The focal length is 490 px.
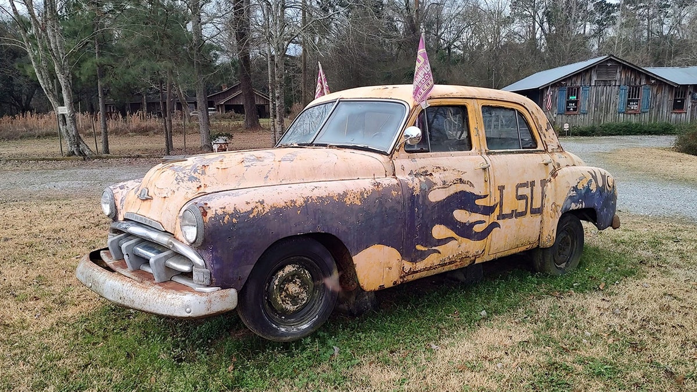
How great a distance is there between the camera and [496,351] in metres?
3.60

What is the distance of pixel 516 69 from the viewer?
3841 cm

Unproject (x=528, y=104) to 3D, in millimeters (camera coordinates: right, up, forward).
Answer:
(1875, 948, 5078)

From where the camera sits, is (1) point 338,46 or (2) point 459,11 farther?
(2) point 459,11

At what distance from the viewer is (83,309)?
424 centimetres

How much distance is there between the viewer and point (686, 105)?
30531 mm

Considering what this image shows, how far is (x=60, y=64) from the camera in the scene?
16.6 m

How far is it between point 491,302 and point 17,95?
43076 mm

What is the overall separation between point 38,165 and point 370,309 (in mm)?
15576

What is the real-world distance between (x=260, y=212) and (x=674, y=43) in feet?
183

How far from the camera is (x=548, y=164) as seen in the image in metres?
4.91

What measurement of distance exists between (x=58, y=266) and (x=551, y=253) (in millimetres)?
5330

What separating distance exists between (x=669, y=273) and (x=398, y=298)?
314cm

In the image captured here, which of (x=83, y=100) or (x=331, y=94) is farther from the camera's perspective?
(x=83, y=100)

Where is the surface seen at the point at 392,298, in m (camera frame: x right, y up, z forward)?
(0.41, -0.95, 4.53)

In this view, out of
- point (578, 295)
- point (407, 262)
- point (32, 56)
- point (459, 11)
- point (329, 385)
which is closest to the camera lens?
point (329, 385)

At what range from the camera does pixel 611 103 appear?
29625 millimetres

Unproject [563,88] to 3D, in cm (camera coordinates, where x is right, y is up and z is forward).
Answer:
(1280, 639, 2906)

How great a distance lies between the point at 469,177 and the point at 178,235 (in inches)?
95.8

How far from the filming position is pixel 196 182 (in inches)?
128

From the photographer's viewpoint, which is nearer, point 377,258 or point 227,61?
point 377,258

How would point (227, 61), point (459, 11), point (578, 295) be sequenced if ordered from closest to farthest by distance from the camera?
point (578, 295) → point (227, 61) → point (459, 11)

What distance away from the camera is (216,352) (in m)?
3.52
